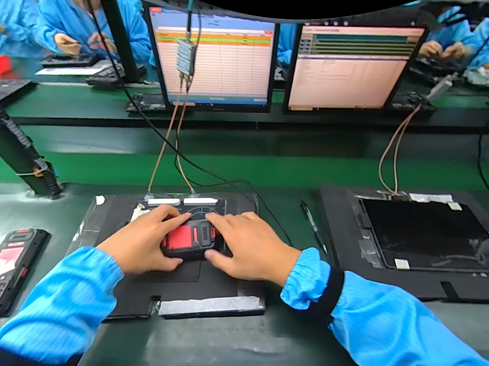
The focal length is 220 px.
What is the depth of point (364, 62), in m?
0.650
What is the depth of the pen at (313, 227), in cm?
52.3
